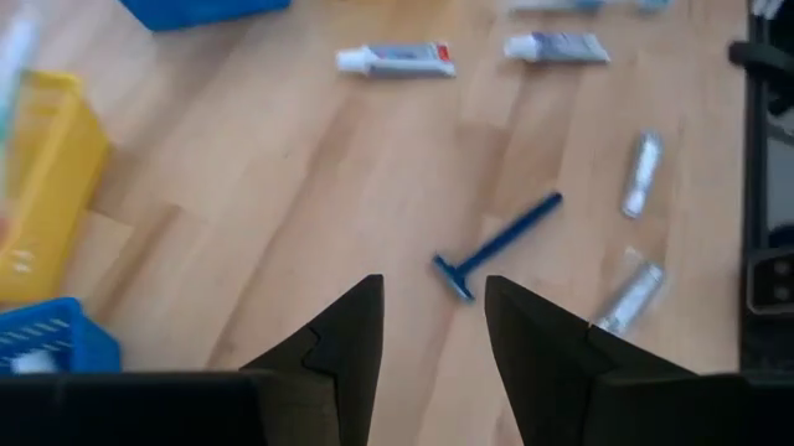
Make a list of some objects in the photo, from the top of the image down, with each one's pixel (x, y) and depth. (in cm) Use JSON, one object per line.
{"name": "small toothpaste tube", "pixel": [535, 46], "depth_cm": 34.6}
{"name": "small toothpaste tube", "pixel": [410, 60], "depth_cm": 33.7}
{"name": "small toothpaste tube", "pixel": [649, 148], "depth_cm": 32.4}
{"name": "yellow plastic basket", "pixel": [58, 150], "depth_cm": 24.5}
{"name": "clear plastic packet", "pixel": [640, 281], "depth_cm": 28.5}
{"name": "small silver tube", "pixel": [632, 300], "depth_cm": 27.7}
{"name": "black plastic tray", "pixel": [767, 322], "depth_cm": 27.1}
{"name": "blue plastic basket", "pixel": [60, 327], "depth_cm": 21.8}

